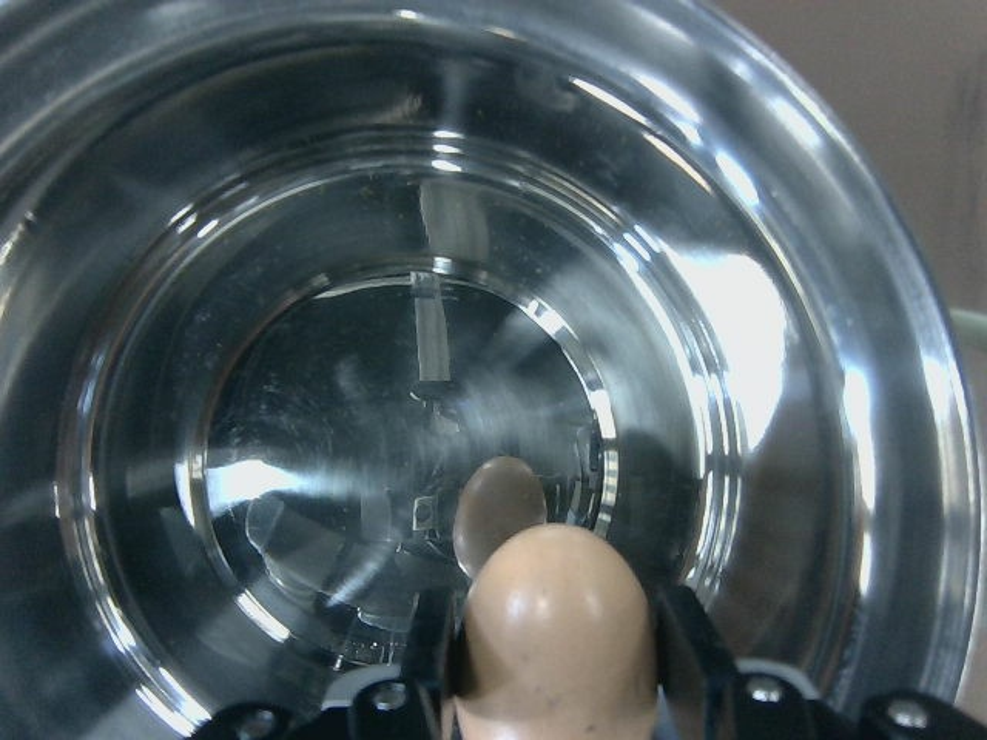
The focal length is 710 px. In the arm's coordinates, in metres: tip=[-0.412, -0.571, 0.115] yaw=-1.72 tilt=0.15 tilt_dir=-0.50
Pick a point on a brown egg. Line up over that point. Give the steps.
Brown egg: at (560, 662)
Going straight down, the gripper lands at: (552, 628)
Error right in the picture ≈ -0.002 m
Error up in the picture ≈ 0.003 m
Picture right, in the arm's axes = (cos(yaw), sin(yaw)) = (cos(-1.72), sin(-1.72)) = (-0.149, -0.989)
Picture up, in the arm's axes = (-sin(yaw), cos(yaw)) = (0.989, -0.149)
Move = error right × picture right + error up × picture up = -0.002 × (-0.149, -0.989) + 0.003 × (0.989, -0.149) = (0.003, 0.002) m
New position = tip + move = (-0.412, -0.571) + (0.003, 0.002) = (-0.409, -0.569) m
Distance to move = √(0.003² + 0.002²) = 0.004 m
Already lined up (within 0.02 m)? 0.004 < 0.02, so yes
